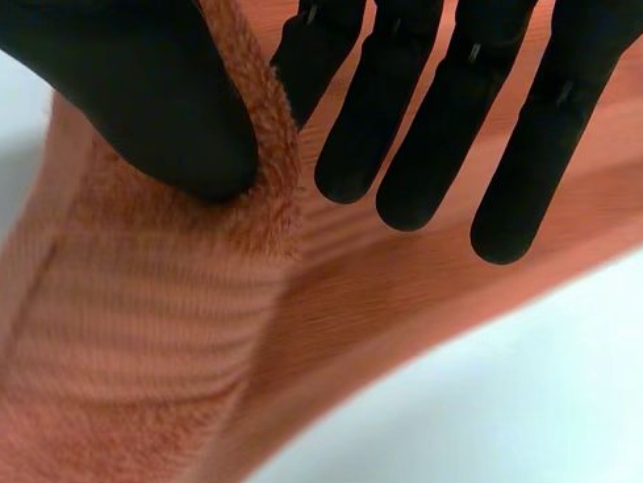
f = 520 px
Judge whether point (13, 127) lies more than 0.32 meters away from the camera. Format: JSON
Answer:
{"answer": false}
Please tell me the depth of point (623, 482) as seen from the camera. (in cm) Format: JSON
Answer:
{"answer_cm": 25.5}
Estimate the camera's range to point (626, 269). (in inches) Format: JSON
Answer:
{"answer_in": 10.2}
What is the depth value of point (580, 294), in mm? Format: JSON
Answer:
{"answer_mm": 246}
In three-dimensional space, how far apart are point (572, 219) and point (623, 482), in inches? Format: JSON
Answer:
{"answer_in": 5.4}
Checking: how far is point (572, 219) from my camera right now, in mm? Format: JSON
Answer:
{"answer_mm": 244}
